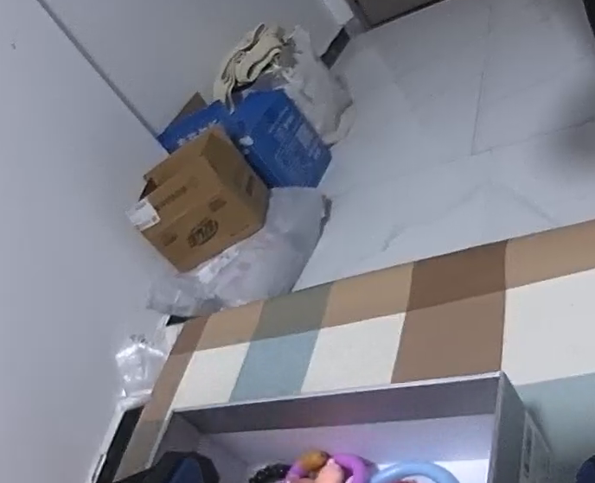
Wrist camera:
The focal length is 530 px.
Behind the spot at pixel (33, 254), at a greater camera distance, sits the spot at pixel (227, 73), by 403 mm.
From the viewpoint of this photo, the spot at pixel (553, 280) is 252 mm away.
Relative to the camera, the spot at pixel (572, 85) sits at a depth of 1145 mm.
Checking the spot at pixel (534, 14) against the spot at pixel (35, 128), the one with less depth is the spot at pixel (35, 128).
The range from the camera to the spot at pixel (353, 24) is 2474 mm.
